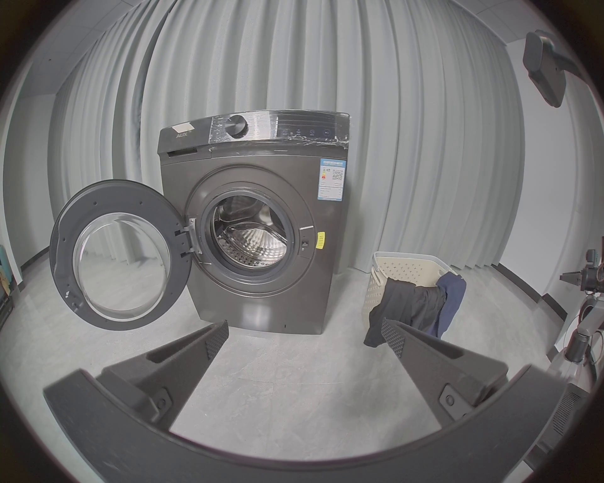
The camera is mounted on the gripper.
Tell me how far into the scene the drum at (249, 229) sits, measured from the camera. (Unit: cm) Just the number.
81.1

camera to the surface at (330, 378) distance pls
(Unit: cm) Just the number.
50.0

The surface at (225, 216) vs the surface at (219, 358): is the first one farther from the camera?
Yes

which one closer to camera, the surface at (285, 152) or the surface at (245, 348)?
surface at (285, 152)

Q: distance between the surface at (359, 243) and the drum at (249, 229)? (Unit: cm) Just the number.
75.3

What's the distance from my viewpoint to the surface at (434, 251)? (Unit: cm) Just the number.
109.7

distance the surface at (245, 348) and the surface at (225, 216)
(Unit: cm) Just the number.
63.3

